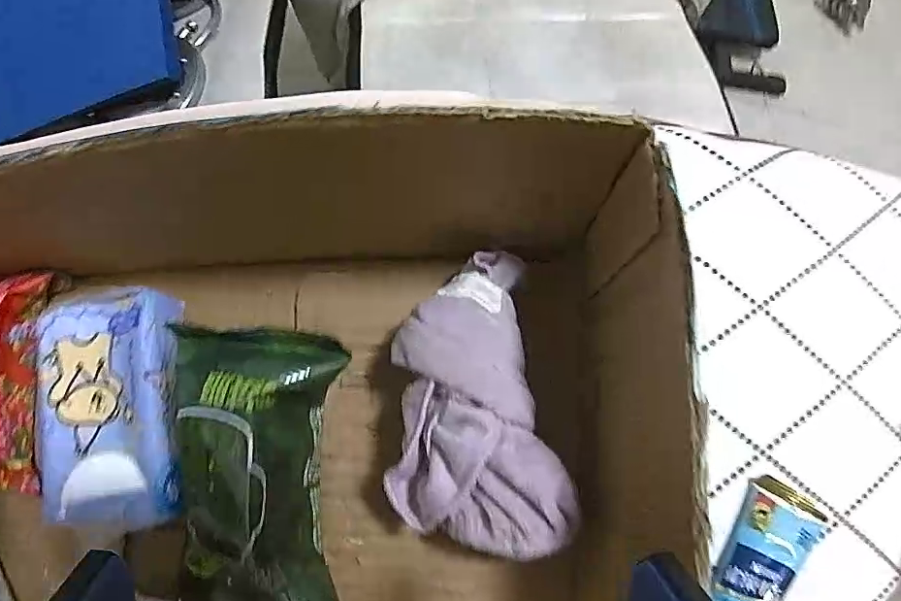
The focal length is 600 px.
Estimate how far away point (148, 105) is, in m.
0.60
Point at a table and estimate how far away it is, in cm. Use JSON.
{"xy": [868, 269], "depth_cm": 23.2}
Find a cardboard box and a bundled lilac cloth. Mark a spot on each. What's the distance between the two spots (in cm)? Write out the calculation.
Cardboard box: pixel (634, 348), depth ≈ 17.2 cm
Bundled lilac cloth: pixel (469, 445), depth ≈ 19.6 cm
Offset across the image ≈ 5.8 cm
Depth offset = 19.6 − 17.2 = 2.4 cm
Distance = √(offset across the image² + depth offset²) = √(5.8² + 2.4²) = 6.3 cm
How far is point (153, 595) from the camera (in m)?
0.25
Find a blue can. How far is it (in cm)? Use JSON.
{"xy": [766, 552], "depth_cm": 21.4}
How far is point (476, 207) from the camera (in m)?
0.20
